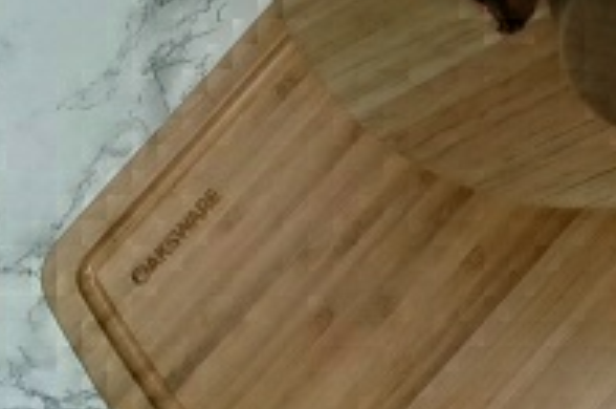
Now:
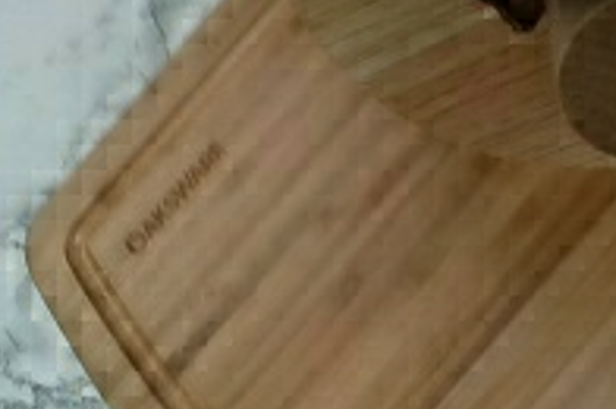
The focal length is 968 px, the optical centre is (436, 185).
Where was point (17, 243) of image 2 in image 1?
[30, 271]
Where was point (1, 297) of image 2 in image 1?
[15, 318]
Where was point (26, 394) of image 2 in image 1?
[37, 404]
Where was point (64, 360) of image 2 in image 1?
[72, 374]
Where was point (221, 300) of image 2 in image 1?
[213, 327]
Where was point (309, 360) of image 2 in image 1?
[288, 379]
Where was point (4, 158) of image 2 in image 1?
[18, 194]
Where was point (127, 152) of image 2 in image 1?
[131, 196]
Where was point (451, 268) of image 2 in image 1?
[409, 305]
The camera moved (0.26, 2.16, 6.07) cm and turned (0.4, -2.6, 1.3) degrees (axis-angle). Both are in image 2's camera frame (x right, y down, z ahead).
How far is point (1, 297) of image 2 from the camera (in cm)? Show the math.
In image 1: (15, 318)
Lens distortion: small
Corrected for the turn = (15, 318) rotated by (-0.4, 2.6, -1.3) degrees = (69, 331)
Disparity in x = 69 − 1 = 68 px
Pixels from centre = 69 − 436 = -367 px
Depth = (focal length × move right − pixels from centre × move ahead) / disparity = (968 × 0.26 − (-367) × 6.07) / 68 = (251.68 − (-2227.69)) / 68 = 2479.37 / 68 = 36.5 cm
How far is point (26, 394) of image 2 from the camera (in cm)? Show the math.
In image 1: (37, 404)
Lens distortion: small
Corrected for the turn = (37, 404) rotated by (-0.4, 2.6, -1.3) degrees = (92, 416)
Disparity in x = 92 − 26 = 66 px
Pixels from centre = 92 − 436 = -344 px
Depth = (focal length × move right − pixels from centre × move ahead) / disparity = (968 × 0.26 − (-344) × 6.07) / 66 = (251.68 − (-2088.08)) / 66 = 2339.76 / 66 = 35.5 cm
